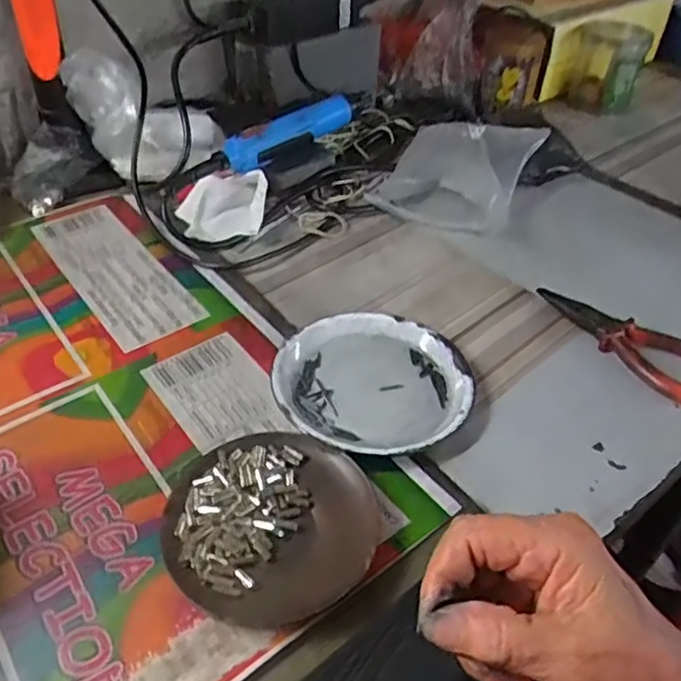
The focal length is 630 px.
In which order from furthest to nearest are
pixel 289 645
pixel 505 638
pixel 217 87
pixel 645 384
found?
pixel 217 87 > pixel 645 384 > pixel 289 645 > pixel 505 638

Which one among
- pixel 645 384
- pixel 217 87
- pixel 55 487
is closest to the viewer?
pixel 55 487

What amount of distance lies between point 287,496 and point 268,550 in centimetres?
3.5

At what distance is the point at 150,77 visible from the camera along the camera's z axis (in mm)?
693

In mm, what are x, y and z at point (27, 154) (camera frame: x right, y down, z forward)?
(-296, -176, 595)

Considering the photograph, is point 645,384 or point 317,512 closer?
point 317,512

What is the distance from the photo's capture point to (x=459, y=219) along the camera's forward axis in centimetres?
60.8

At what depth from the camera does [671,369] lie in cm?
47.2

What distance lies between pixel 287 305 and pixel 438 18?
0.470 m

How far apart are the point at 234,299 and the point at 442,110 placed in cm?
44.6

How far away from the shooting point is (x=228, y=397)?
43.3cm

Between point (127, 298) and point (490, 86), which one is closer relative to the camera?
point (127, 298)

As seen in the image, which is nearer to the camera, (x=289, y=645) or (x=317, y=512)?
(x=289, y=645)

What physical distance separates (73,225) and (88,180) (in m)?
0.065

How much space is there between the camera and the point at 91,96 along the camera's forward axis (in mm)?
588

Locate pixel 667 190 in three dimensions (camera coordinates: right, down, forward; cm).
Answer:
(38.7, -17.7, 74.3)

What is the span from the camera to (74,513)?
14.25 inches

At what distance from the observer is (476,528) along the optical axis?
0.825ft

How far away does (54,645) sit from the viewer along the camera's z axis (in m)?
0.306

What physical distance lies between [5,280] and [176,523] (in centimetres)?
30.2

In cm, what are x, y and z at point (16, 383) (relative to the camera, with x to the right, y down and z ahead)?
(-22.4, 3.0, 43.5)

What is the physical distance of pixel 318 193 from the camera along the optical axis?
64.1 centimetres

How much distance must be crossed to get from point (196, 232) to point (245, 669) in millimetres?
389
